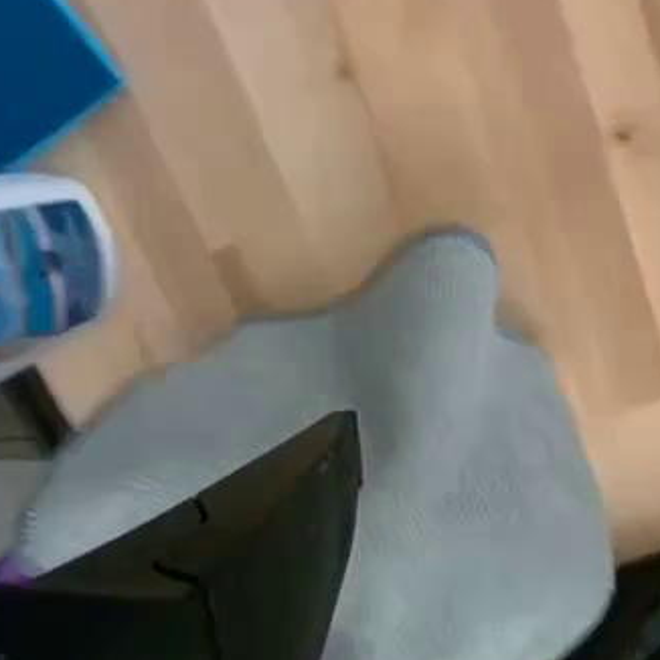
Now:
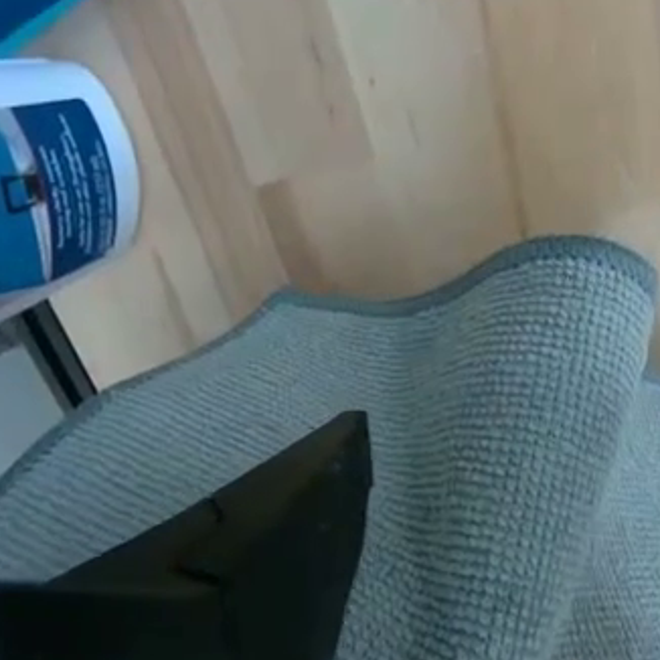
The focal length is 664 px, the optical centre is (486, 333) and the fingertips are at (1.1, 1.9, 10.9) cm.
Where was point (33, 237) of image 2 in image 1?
[53, 297]
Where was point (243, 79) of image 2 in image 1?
[199, 177]
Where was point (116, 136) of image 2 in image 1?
[100, 226]
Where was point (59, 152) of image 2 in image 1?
[66, 236]
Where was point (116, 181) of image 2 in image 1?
[101, 258]
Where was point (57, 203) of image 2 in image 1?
[67, 272]
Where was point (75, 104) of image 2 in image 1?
[73, 203]
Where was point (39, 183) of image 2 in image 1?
[57, 256]
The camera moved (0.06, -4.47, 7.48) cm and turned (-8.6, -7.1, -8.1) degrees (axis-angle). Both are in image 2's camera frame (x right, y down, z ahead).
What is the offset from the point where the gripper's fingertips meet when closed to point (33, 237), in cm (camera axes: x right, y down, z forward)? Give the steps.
Match in image 1: (53, 297)
Lens distortion: small
Corrected for the turn = (53, 297) rotated by (8.6, 7.1, 8.1) degrees = (168, 149)
Shift in x = 168 - 33 = 135 px
Pixels from centre = 168 - 486 = -318 px
Depth = (focal length × move right - pixels from centre × move ahead) / shift = (664 × 0.06 - (-318) × 7.48) / 135 = (39.84 - (-2378.64)) / 135 = 2418.48 / 135 = 17.9 cm
Right of the camera ≈ -12.4 cm
Down from the camera ≈ -2.6 cm
From the fingertips = (right, down, depth) - fingertips = (-12.4, -2.6, 17.9) - (1.1, 1.9, 10.9) = (-13.5, -4.5, 7.0) cm
Between the fingers? no
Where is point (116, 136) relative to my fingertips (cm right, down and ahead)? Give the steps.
Match in image 1: (100, 226)
Lens distortion: small
Corrected for the turn = (100, 226) rotated by (8.6, 7.1, 8.1) degrees = (215, 83)
Shift in x = 215 - 116 = 99 px
Pixels from centre = 215 - 486 = -271 px
Depth = (focal length × move right - pixels from centre × move ahead) / shift = (664 × 0.06 - (-271) × 7.48) / 99 = (39.84 - (-2027.08)) / 99 = 2066.92 / 99 = 20.9 cm
Right of the camera ≈ -11.8 cm
Down from the camera ≈ -6.2 cm
From the fingertips = (right, down, depth) - fingertips = (-11.8, -6.2, 20.9) - (1.1, 1.9, 10.9) = (-12.9, -8.1, 10.0) cm
Between the fingers? no
